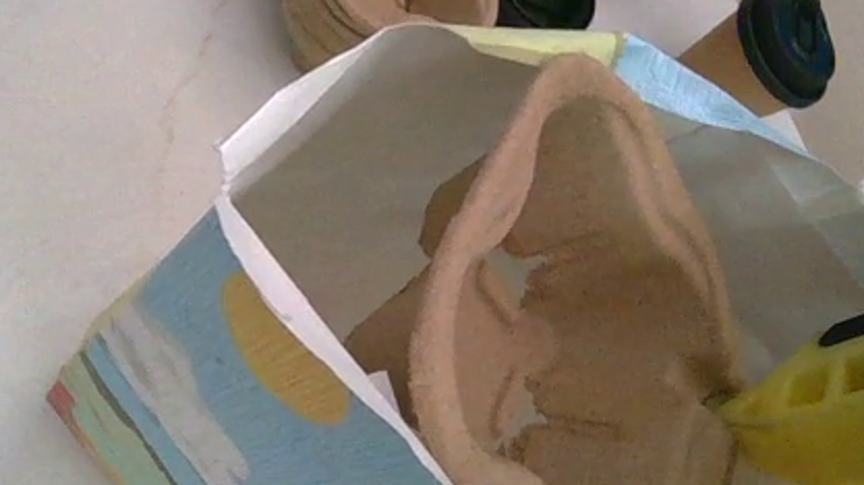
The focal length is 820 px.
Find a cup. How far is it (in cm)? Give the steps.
Location: (769, 52)
Endpoints: (736, 15), (814, 100)
Size in the image = sqrt((814 - 736)^2 + (100 - 15)^2) = 115 px
Real size: about 7.9 cm
Depth = focal length * real size / size in the image = 820 * 7.9 / 115 = 56.3 cm
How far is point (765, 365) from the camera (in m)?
0.237
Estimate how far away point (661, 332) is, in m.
0.204
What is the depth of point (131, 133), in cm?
38.7
